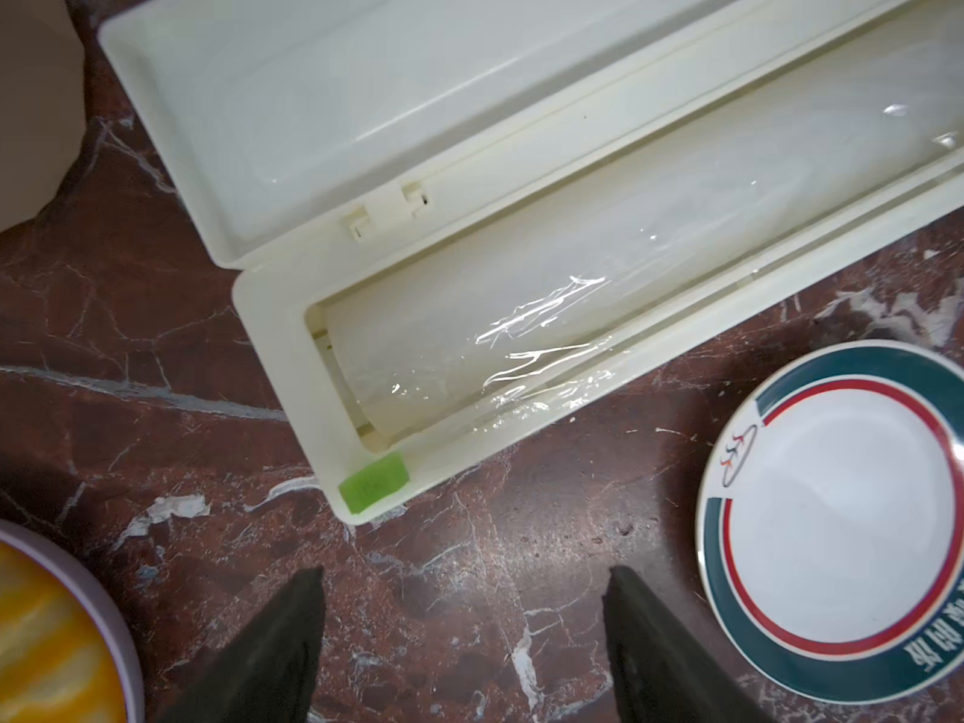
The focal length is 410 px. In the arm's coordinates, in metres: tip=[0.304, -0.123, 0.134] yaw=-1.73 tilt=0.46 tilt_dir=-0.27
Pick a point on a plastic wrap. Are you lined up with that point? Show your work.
Plastic wrap: pixel (511, 326)
Going straight down, the gripper lands at: (449, 455)
Error right in the picture ≈ 0.021 m
Error up in the picture ≈ 0.061 m
Picture right, in the arm's axes = (cos(yaw), sin(yaw)) = (cos(-1.73), sin(-1.73)) = (-0.159, -0.987)
Picture up, in the arm's axes = (-sin(yaw), cos(yaw)) = (0.987, -0.159)
Move = error right × picture right + error up × picture up = 0.021 × (-0.159, -0.987) + 0.061 × (0.987, -0.159) = (0.057, -0.030) m
Target = tip + move = (0.304, -0.123) + (0.057, -0.030) = (0.361, -0.153) m
Distance to move = √(0.057² + (-0.030)²) = 0.064 m
Lined up (within 0.02 m)? 0.064 ≥ 0.02, so no
